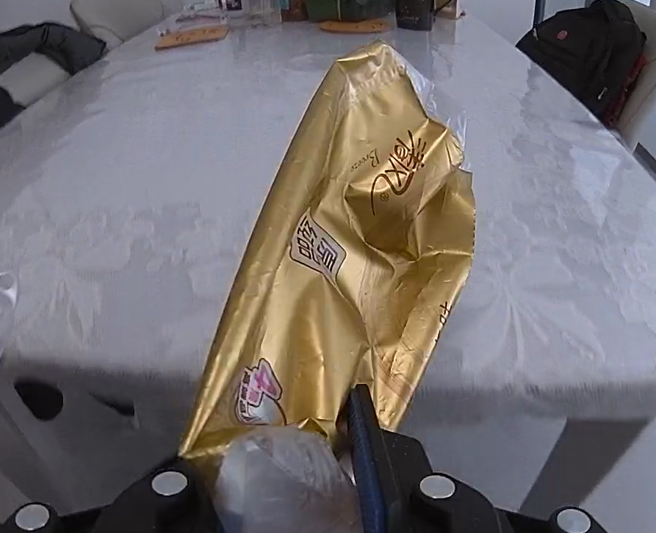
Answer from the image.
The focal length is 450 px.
### Give a pixel on the gold foil packet, and its distance along the optical axis in meters.
(x=356, y=251), 0.131 meters

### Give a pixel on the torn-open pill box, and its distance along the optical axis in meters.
I'd need a view that shows the torn-open pill box, and this one doesn't.

